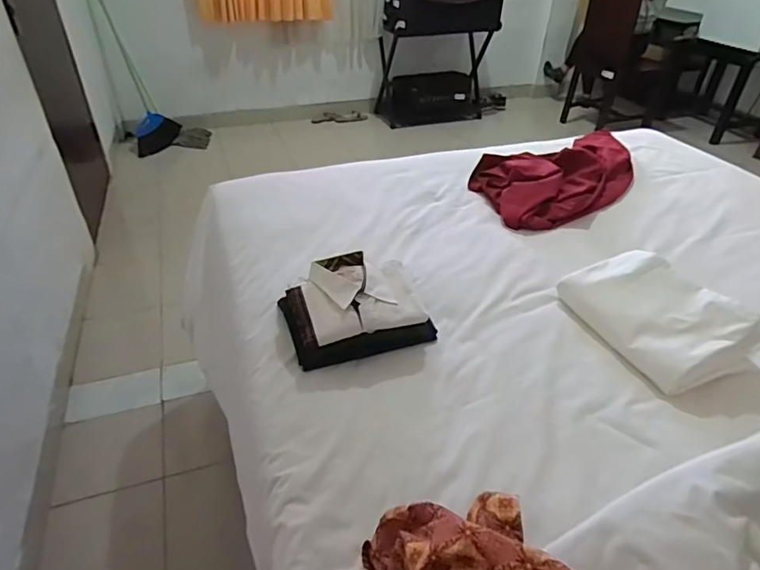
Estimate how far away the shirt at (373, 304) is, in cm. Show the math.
Endpoints: (306, 304), (408, 280)
Actual span ≈ 18.7 cm
Span in the image = √((408 − 306)² + (304 − 280)²) = 105 px
Focal length ≈ 510 px
Distance from the camera = focal length × actual span ÷ span in the image = 510 × 18.7 ÷ 105 = 90.8 cm
